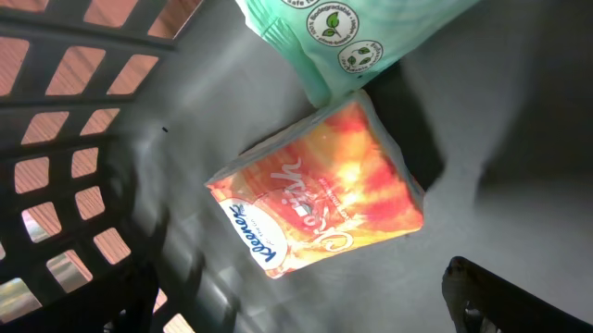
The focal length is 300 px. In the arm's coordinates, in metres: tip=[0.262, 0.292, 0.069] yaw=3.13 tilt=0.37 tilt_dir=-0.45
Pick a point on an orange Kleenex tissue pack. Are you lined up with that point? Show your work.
Orange Kleenex tissue pack: at (319, 189)
Where the gripper would land: (315, 239)
Error right in the picture ~ 0.002 m
Error up in the picture ~ 0.022 m
Picture right, in the arm's axes = (cos(yaw), sin(yaw)) = (cos(3.13), sin(3.13)) = (-1.000, 0.012)
Picture up, in the arm's axes = (-sin(yaw), cos(yaw)) = (-0.012, -1.000)
Move = error right * picture right + error up * picture up = 0.002 * (-1.000, 0.012) + 0.022 * (-0.012, -1.000) = (-0.002, -0.022) m
New position = tip + move = (0.262, 0.292) + (-0.002, -0.022) = (0.260, 0.270) m
Length of the move = sqrt((-0.002)**2 + (-0.022)**2) = 0.022 m
Lined up (within 0.02 m)? 0.022 >= 0.02, so no
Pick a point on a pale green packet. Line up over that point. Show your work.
Pale green packet: at (352, 37)
Where the gripper would land: (315, 239)
Error right in the picture ~ 0.011 m
Error up in the picture ~ 0.070 m
Picture right, in the arm's axes = (cos(yaw), sin(yaw)) = (cos(3.13), sin(3.13)) = (-1.000, 0.012)
Picture up, in the arm's axes = (-sin(yaw), cos(yaw)) = (-0.012, -1.000)
Move = error right * picture right + error up * picture up = 0.011 * (-1.000, 0.012) + 0.070 * (-0.012, -1.000) = (-0.012, -0.070) m
New position = tip + move = (0.262, 0.292) + (-0.012, -0.070) = (0.250, 0.222) m
Length of the move = sqrt((-0.012)**2 + (-0.070)**2) = 0.071 m
Lined up to begin with (within 0.02 m)? 0.071 >= 0.02, so no
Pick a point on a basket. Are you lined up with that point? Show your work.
Basket: at (56, 120)
Where the gripper would land: (315, 239)
Error right in the picture ~ -0.108 m
Error up in the picture ~ 0.041 m
Picture right, in the arm's axes = (cos(yaw), sin(yaw)) = (cos(3.13), sin(3.13)) = (-1.000, 0.012)
Picture up, in the arm's axes = (-sin(yaw), cos(yaw)) = (-0.012, -1.000)
Move = error right * picture right + error up * picture up = -0.108 * (-1.000, 0.012) + 0.041 * (-0.012, -1.000) = (0.108, -0.042) m
New position = tip + move = (0.262, 0.292) + (0.108, -0.042) = (0.370, 0.250) m
Length of the move = sqrt(0.108**2 + (-0.042)**2) = 0.116 m
Lined up (within 0.02 m)? 0.116 >= 0.02, so no
